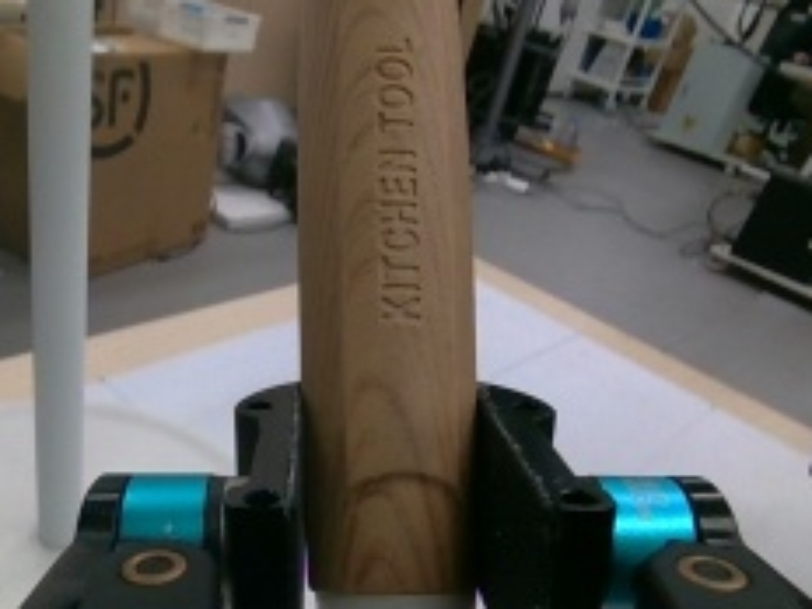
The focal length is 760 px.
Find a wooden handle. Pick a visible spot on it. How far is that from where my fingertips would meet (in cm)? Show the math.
Where the fingertips would meet: pixel (380, 467), depth: about 11.4 cm
Wooden handle: pixel (383, 141), depth: about 9.2 cm
Forward = object depth - fingertip depth = 9.2 - 11.4 = -2.2 cm
Right of the fingertips: about -0.1 cm
Down from the fingertips: about -4.1 cm
Straight-line distance = sqrt(forward^2 + right^2 + down^2) = sqrt((-2.2)^2 + (-0.1)^2 + (-4.1)^2) = 4.7 cm
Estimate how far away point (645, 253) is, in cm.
305.9
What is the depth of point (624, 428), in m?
0.552
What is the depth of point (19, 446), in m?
0.382
